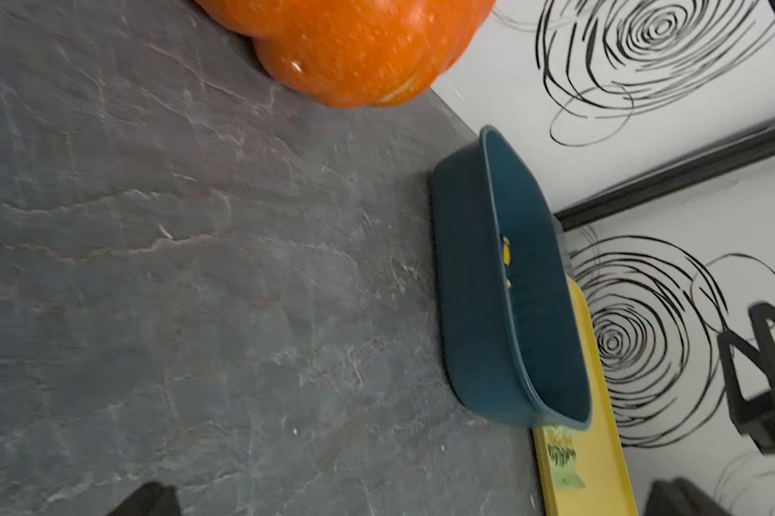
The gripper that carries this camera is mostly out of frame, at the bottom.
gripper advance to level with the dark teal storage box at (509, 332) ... 22 centimeters
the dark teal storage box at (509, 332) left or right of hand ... right
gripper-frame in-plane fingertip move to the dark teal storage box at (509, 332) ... 7 centimeters to the right and 14 centimeters down
